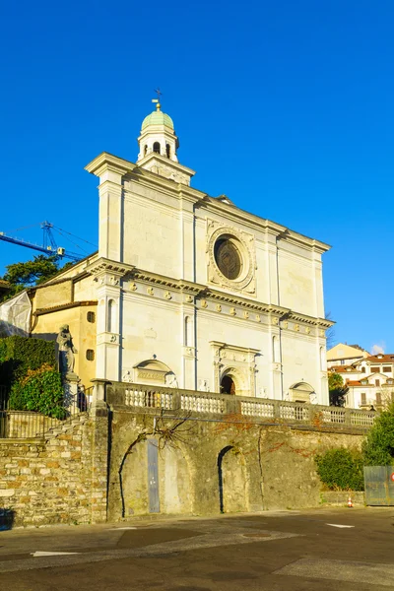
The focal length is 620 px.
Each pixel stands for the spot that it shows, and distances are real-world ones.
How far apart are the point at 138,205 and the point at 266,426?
12363 millimetres

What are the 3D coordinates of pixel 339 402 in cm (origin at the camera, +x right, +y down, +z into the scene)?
(1046, 786, 4569)

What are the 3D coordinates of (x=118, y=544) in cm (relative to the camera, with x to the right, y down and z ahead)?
(-170, 541, 1352)

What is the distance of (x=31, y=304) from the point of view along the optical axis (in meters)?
31.0

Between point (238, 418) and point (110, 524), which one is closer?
point (110, 524)

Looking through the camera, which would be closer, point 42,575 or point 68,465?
point 42,575

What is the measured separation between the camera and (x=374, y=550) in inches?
520

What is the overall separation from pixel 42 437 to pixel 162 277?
12541mm

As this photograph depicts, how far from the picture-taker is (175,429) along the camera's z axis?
851 inches

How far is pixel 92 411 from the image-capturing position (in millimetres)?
19516

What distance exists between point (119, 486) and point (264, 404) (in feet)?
25.7

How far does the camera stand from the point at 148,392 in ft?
70.8

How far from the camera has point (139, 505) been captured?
20.0 meters

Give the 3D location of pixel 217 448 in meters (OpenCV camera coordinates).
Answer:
(0.73, 5.56, 22.55)

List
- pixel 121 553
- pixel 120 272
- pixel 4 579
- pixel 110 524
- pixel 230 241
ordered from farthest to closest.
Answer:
pixel 230 241 → pixel 120 272 → pixel 110 524 → pixel 121 553 → pixel 4 579

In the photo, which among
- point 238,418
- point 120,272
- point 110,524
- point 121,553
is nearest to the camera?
point 121,553

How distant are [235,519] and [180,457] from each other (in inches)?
122

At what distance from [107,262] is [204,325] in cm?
675

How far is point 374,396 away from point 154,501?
61.6 m

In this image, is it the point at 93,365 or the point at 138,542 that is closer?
the point at 138,542

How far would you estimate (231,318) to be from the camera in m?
33.0

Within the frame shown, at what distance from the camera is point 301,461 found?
25.4 m

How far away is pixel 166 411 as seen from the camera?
848 inches
